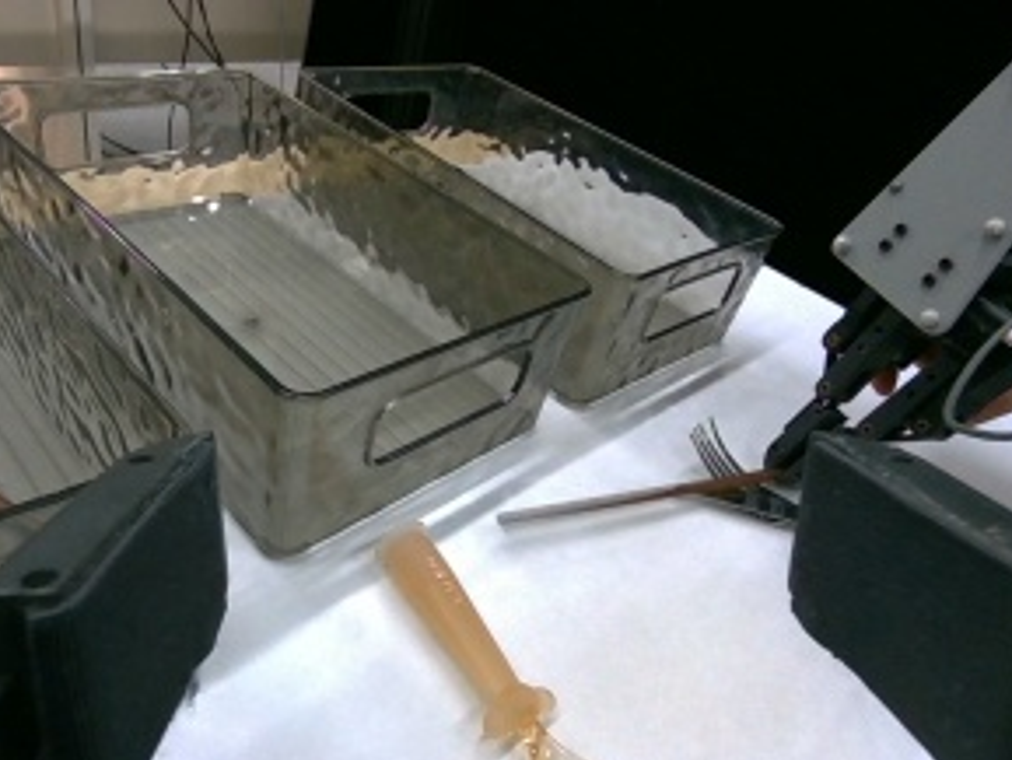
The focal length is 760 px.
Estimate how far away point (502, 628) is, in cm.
26.5
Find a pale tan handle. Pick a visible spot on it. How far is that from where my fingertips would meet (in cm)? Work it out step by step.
Where the fingertips would meet: at (520, 464), depth ≈ 11.2 cm
Pale tan handle: at (421, 576), depth ≈ 26.0 cm
Ahead = object depth − fingertip depth = 26.0 − 11.2 = 14.8 cm
Right of the fingertips ≈ -2.0 cm
Down from the fingertips ≈ 4.7 cm
Straight-line distance = √(ahead² + right² + down²) = √(14.8² + (-2.0)² + 4.7²) = 15.7 cm
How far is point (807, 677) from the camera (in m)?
0.277
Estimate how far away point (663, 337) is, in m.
0.393
